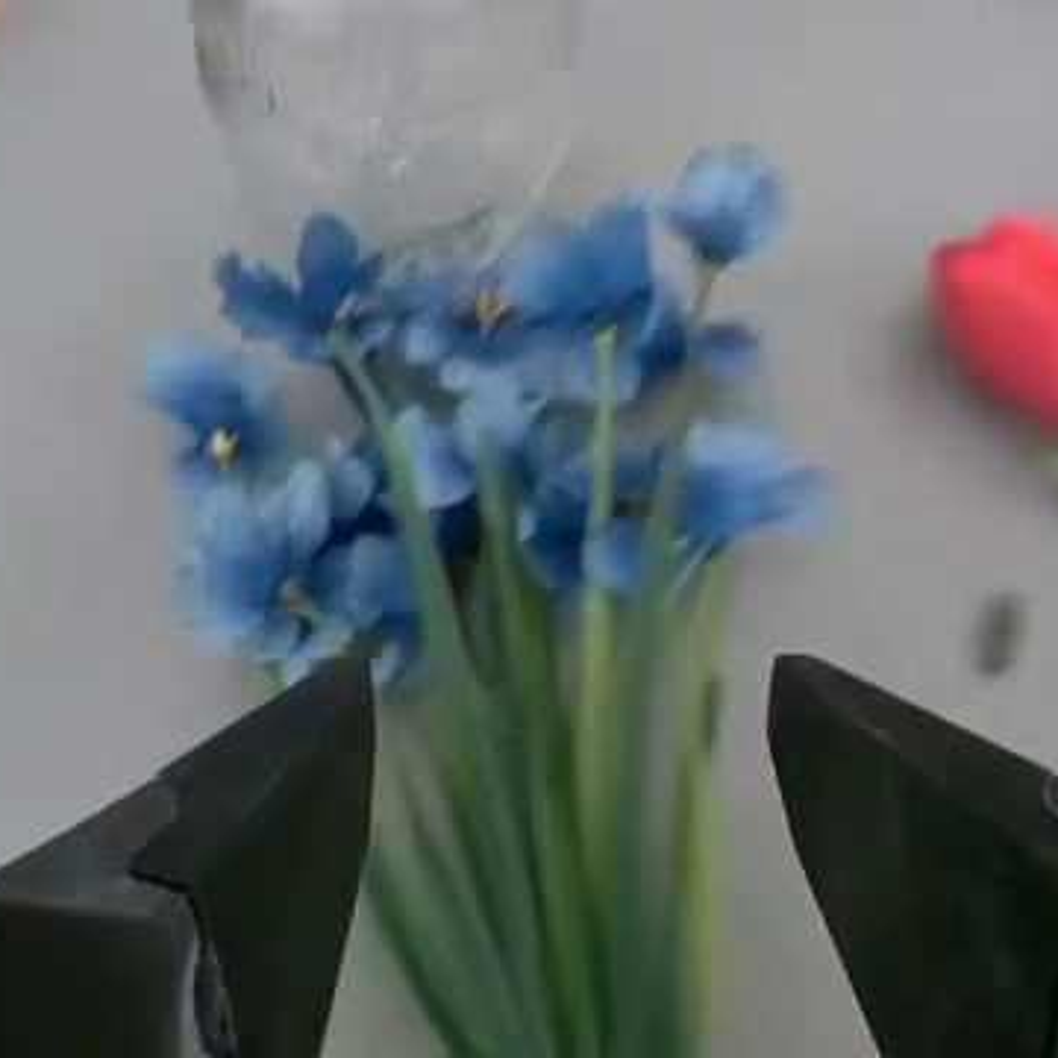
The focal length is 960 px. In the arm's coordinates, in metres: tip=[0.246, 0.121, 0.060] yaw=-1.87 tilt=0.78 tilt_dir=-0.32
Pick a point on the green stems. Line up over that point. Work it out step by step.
Green stems: at (548, 794)
Where the gripper would land: (538, 794)
Error right in the picture ≈ 0.002 m
Error up in the picture ≈ 0.001 m
Picture right, in the arm's axes = (cos(yaw), sin(yaw)) = (cos(-1.87), sin(-1.87)) = (-0.295, -0.956)
Picture up, in the arm's axes = (-sin(yaw), cos(yaw)) = (0.956, -0.295)
Move = error right × picture right + error up × picture up = 0.002 × (-0.295, -0.956) + 0.001 × (0.956, -0.295) = (0.000, -0.002) m
Goal = tip + move = (0.246, 0.121) + (0.000, -0.002) = (0.246, 0.119) m
Distance to move = √(0.000² + (-0.002)²) = 0.002 m
Already lined up (within 0.02 m)? 0.002 < 0.02, so yes
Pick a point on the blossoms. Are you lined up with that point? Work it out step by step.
Blossoms: at (477, 412)
Where the gripper would land: (538, 794)
Error right in the picture ≈ -0.011 m
Error up in the picture ≈ 0.065 m
Picture right, in the arm's axes = (cos(yaw), sin(yaw)) = (cos(-1.87), sin(-1.87)) = (-0.295, -0.956)
Picture up, in the arm's axes = (-sin(yaw), cos(yaw)) = (0.956, -0.295)
Move = error right × picture right + error up × picture up = -0.011 × (-0.295, -0.956) + 0.065 × (0.956, -0.295) = (0.065, -0.009) m
Goal = tip + move = (0.246, 0.121) + (0.065, -0.009) = (0.311, 0.112) m
Distance to move = √(0.065² + (-0.009)²) = 0.066 m
Lined up (within 0.02 m)? 0.066 ≥ 0.02, so no
